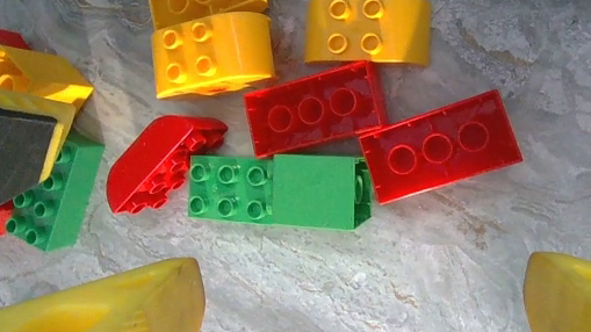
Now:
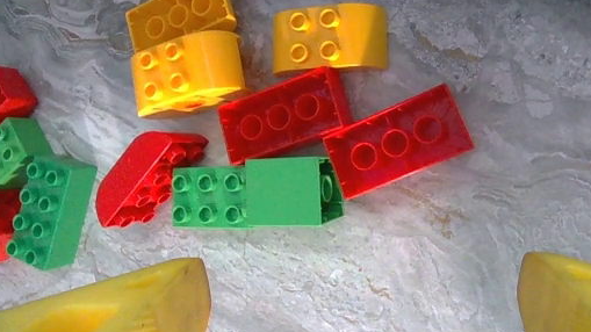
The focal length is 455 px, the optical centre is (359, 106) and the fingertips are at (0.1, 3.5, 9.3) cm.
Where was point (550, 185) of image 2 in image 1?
out of view
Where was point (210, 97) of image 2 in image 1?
[237, 83]
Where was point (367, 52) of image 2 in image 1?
[411, 48]
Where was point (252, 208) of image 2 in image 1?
[278, 205]
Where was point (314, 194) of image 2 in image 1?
[347, 196]
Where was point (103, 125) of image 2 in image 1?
[113, 102]
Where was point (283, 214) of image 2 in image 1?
[312, 214]
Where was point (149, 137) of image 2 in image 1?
[168, 122]
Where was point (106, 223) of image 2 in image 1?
[117, 208]
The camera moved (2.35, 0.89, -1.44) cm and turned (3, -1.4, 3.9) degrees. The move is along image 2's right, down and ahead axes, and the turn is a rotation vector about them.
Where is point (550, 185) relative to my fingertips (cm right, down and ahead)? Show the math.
Match in image 1: out of view, so can't triangulate
Depth ≈ 20.6 cm
Right of the camera = (x − centre x) × depth ÷ focal length = (550 − 359) × 20.6 ÷ 455 = 8.6 cm
Down from the camera = (y − centre y) × depth ÷ focal length = (185 − 106) × 20.6 ÷ 455 = 3.6 cm
From the fingertips = (right, down, depth) − fingertips = (8.6, 3.6, 20.6) − (0.1, 3.5, 9.3) = (8.5, 0.1, 11.3) cm
Would closing now pinch that exact spot? no
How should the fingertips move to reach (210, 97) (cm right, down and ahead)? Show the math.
Match in image 1: (237, 83)
Lens distortion: small
With the camera's turn undone = (237, 83) rotated by (-3, 1.4, -3.9) degrees = (248, 115)
Shift in x = 248 − 210 = 38 px
Pixels from centre = 248 − 359 = -111 px
Depth = (focal length × move right − pixels from centre × move ahead) ÷ shift = (455 × 2.35 − (-111) × (-1.44)) ÷ 38 = (1069.25 − 159.84) ÷ 38 = 909.41 ÷ 38 = 23.9 cm
Right of the camera = (x − centre x) × depth ÷ focal length = (210 − 359) × 23.9 ÷ 455 = -7.8 cm
Down from the camera = (y − centre y) × depth ÷ focal length = (97 − 106) × 23.9 ÷ 455 = -0.5 cm
From the fingertips = (right, down, depth) − fingertips = (-7.8, -0.5, 23.9) − (0.1, 3.5, 9.3) = (-7.9, -4.0, 14.6) cm
Would closing now pinch that exact spot? no
